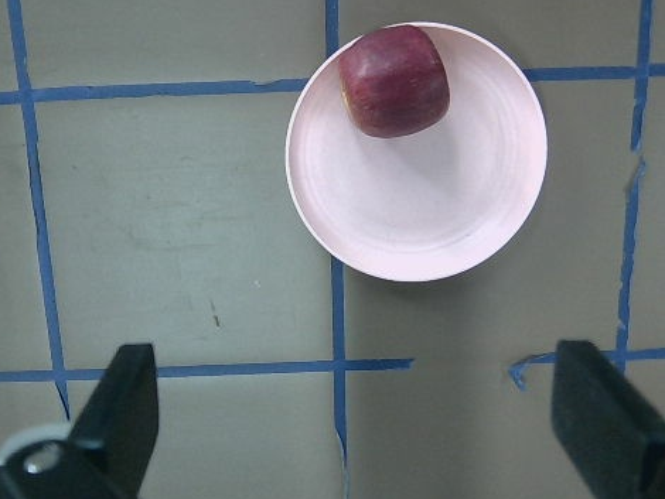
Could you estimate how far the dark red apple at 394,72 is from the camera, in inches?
The camera is 17.1 inches from the dark red apple at 394,72.
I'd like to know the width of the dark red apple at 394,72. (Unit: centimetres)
About 6.9 centimetres across.
